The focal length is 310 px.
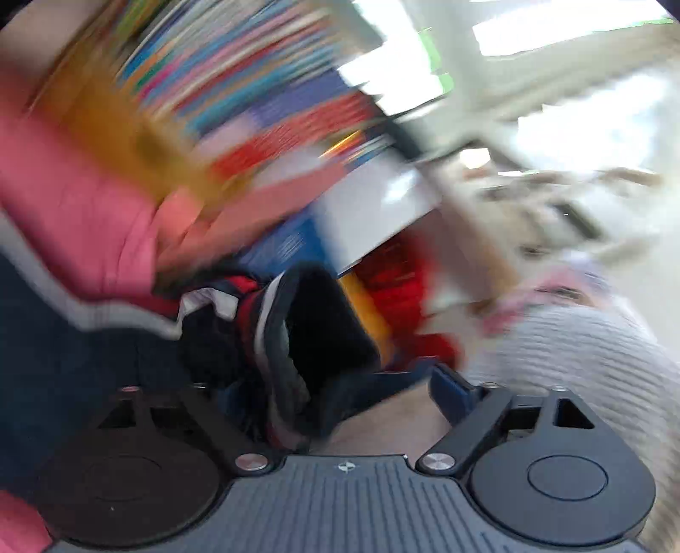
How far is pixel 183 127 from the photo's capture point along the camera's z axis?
278 millimetres

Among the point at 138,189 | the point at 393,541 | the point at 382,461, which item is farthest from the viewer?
the point at 138,189

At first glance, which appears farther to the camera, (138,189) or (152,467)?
(138,189)

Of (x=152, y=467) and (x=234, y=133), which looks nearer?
(x=152, y=467)

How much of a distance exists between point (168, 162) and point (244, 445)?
321 millimetres

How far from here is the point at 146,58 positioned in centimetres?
21.3

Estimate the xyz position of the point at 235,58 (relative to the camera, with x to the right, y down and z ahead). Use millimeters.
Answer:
(-115, -242, 248)

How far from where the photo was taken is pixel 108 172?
0.814 ft

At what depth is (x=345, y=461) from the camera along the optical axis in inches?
2.25

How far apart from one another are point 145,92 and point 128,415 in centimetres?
33.2

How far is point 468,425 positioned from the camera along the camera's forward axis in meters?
0.068

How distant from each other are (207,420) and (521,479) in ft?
0.234

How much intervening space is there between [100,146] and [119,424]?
0.318 meters

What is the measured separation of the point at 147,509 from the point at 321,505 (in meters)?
0.030

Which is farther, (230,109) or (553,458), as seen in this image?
(230,109)

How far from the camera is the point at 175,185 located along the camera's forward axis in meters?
0.290

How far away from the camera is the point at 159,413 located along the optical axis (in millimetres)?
72

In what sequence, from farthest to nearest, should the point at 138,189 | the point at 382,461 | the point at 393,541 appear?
1. the point at 138,189
2. the point at 382,461
3. the point at 393,541

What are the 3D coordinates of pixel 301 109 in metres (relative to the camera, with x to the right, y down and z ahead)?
(-0.049, -0.197, 0.299)

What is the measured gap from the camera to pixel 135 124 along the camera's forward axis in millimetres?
242

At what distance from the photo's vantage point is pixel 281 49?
0.838ft

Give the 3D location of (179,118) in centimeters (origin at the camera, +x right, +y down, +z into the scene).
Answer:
(-17.9, -18.7, 26.9)

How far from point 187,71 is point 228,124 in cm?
8.1
